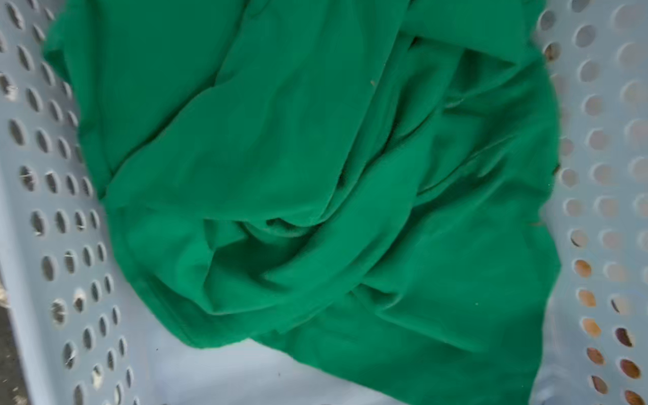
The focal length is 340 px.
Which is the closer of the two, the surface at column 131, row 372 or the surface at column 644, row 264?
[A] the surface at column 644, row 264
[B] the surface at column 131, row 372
B
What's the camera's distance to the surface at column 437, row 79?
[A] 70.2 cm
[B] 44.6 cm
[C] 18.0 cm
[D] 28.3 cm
C
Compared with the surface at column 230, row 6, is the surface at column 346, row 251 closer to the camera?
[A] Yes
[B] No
B
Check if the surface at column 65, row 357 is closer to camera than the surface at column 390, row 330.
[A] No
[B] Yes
B
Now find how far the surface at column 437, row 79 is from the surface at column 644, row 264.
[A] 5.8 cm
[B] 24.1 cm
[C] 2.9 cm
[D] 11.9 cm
D
